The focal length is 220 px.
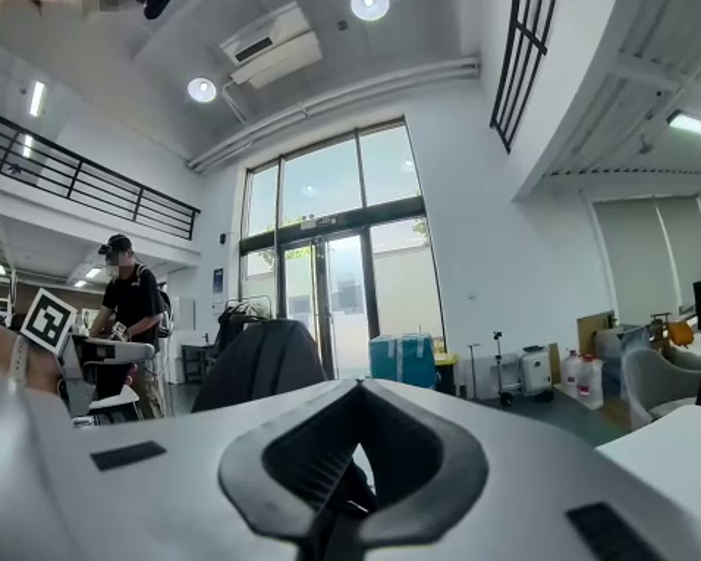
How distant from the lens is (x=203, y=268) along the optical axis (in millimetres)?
3812

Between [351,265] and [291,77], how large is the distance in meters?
3.741

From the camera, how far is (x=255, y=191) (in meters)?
4.033

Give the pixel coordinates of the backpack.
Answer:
[261, 363]

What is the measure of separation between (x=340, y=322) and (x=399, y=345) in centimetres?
158.3

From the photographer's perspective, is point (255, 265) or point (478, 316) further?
point (255, 265)

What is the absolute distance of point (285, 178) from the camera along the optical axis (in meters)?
3.856

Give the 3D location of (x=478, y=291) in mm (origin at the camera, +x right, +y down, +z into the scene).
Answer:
(1504, 145, 2357)

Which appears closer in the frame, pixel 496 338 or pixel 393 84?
pixel 496 338

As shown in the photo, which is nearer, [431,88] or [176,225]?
[431,88]

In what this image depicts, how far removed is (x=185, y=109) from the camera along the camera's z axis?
3.236 meters

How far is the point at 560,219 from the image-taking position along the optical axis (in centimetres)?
199.9

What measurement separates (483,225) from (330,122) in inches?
116.02

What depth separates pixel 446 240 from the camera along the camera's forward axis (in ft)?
8.480

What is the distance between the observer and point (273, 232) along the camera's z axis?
3.624 metres

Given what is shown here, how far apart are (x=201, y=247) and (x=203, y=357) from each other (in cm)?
210.1

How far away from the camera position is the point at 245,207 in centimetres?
395.5

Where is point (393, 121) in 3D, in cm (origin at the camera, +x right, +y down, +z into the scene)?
(71.4, -272.7, 319.8)
